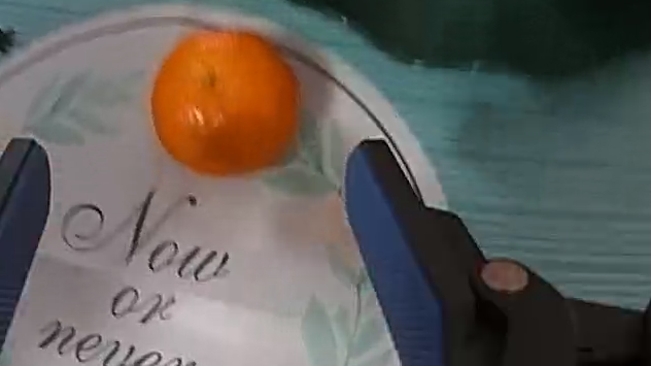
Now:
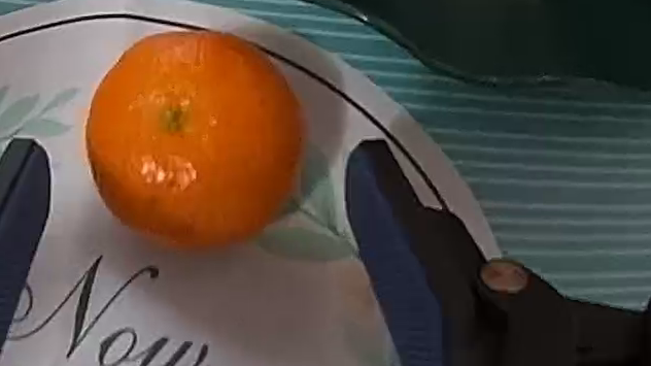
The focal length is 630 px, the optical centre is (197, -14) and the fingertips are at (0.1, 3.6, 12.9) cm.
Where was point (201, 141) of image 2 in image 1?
[227, 110]
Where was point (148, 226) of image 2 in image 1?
[190, 167]
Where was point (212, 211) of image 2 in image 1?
[234, 159]
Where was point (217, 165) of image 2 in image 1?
[238, 127]
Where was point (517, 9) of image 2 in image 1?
[462, 16]
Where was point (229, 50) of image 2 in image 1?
[249, 41]
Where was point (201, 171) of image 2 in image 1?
[227, 131]
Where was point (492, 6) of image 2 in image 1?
[442, 16]
